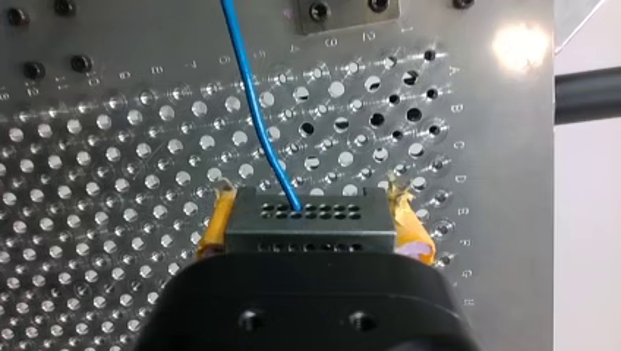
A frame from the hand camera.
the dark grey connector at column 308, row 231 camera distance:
0.106 metres
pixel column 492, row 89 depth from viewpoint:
0.254 metres
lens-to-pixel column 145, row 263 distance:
0.296 metres
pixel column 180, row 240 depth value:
0.289 metres
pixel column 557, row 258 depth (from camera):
0.298 metres
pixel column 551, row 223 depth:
0.273 metres
